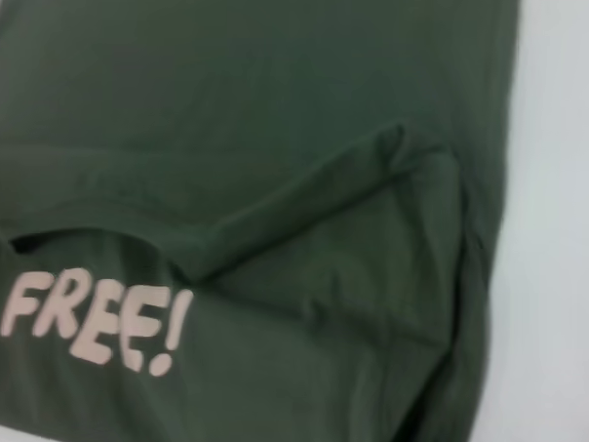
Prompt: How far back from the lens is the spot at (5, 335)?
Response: 419 mm.

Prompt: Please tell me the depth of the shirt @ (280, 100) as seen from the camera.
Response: 399 mm.

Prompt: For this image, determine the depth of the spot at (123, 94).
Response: 479 mm.

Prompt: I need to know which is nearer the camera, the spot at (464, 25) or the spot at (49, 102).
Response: The spot at (464, 25).

